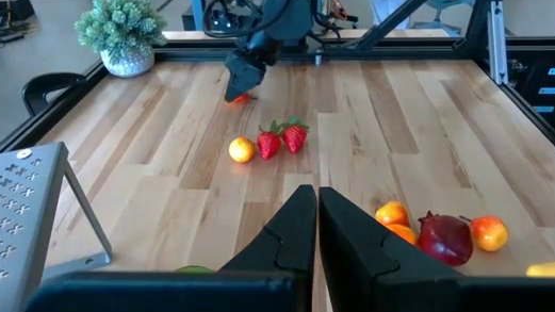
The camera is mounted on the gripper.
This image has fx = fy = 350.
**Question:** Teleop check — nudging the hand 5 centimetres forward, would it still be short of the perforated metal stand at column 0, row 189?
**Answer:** yes

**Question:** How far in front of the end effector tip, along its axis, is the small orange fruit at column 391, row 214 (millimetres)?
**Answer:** 201 millimetres

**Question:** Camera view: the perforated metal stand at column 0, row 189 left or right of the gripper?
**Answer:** left

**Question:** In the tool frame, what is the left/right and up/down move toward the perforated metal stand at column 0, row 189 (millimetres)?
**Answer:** 194 millimetres left, then 46 millimetres down

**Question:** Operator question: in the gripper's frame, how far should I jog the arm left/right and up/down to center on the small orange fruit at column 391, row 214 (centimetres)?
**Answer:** 9.6 centimetres right, then 12.3 centimetres down

